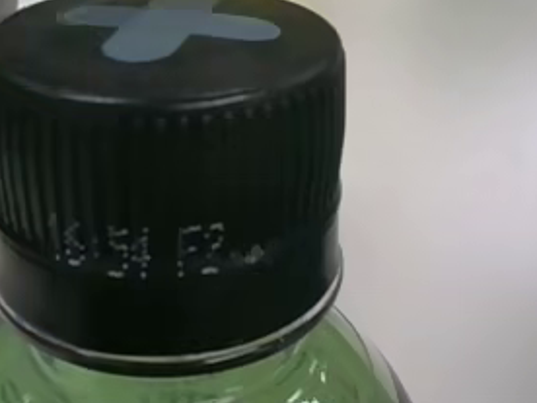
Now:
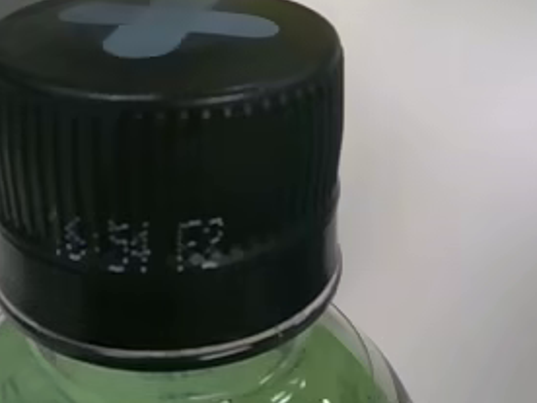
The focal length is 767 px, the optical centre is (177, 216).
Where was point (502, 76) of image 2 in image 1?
[436, 133]
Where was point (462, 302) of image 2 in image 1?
[451, 375]
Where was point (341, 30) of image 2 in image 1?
hidden
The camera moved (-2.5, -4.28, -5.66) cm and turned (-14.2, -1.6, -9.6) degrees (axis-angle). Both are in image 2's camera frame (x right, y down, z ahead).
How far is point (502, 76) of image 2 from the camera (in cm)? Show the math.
In image 1: (436, 133)
Lens distortion: small
With the camera's turn undone = (436, 133) rotated by (14.2, 1.6, 9.6) degrees = (502, -19)
Disparity in y = -19 - 76 = -95 px
Pixels from centre = -19 - 216 = -235 px
Depth = (focal length * move down - pixels from centre * move ahead) / disparity = (767 * (-4.28) - (-235) * (-5.66)) / (-95) = (-3282.76 - 1330.1) / (-95) = -4612.86 / (-95) = 48.6 cm
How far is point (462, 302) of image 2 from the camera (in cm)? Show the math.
In image 1: (451, 375)
Lens distortion: small
With the camera's turn undone = (451, 375) rotated by (14.2, 1.6, 9.6) degrees = (453, 228)
Disparity in y = 228 - 302 = -74 px
Pixels from centre = 228 - 216 = 12 px
Depth = (focal length * move down - pixels from centre * move ahead) / disparity = (767 * (-4.28) - 12 * (-5.66)) / (-74) = (-3282.76 - (-67.92)) / (-74) = -3214.84 / (-74) = 43.4 cm
